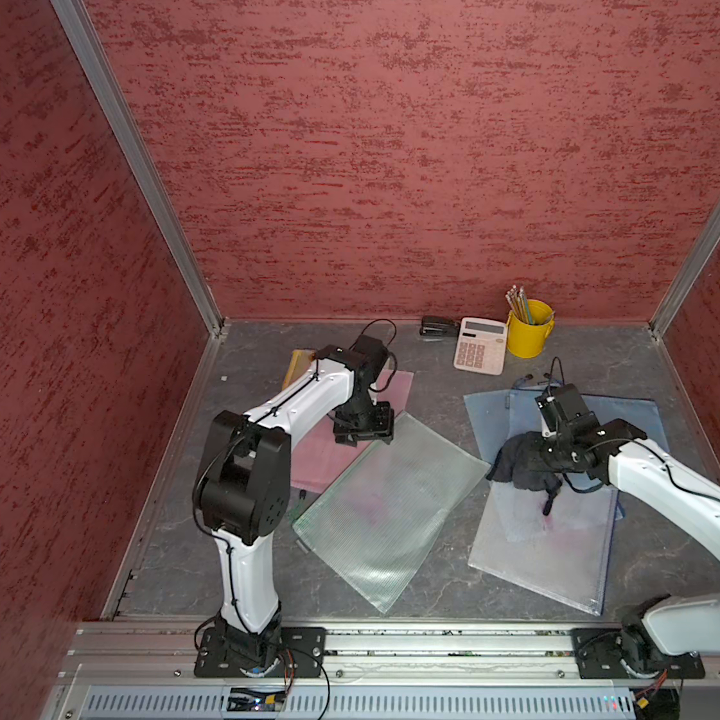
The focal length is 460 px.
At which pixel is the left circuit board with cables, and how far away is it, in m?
(238, 699), 0.735 m
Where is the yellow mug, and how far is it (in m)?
(526, 338), 1.123 m
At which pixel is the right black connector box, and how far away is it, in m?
(661, 708), 0.725 m
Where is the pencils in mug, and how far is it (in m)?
(517, 298), 1.056 m
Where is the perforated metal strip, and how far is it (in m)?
(173, 703), 0.715 m
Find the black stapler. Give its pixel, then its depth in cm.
(431, 328), 120.5 cm
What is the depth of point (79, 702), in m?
0.719
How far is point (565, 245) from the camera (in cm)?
107.3
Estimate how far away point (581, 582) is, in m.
0.826
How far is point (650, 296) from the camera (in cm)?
120.3
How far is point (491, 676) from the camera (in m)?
0.741
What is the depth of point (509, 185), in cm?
95.7
